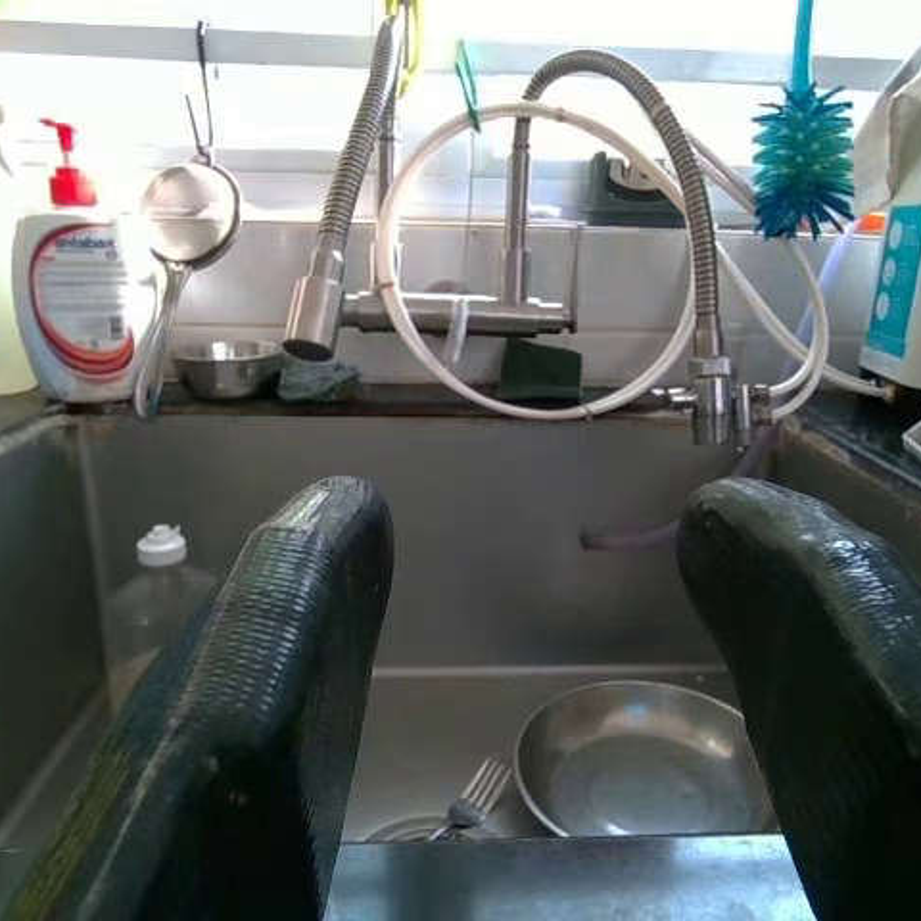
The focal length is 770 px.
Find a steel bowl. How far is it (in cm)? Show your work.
Location: (213, 369)
Endpoints: (177, 369), (279, 369)
Apparent size = 279 - 177 = 102 px
Actual size ≈ 7.0 cm
Distance from the camera = focal length · actual size / apparent size = 770 · 7.0 / 102 = 52.8 cm
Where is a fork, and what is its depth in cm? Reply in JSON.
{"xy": [471, 810], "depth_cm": 47.5}
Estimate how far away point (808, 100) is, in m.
0.449
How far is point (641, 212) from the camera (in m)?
0.621
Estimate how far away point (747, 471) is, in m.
0.569
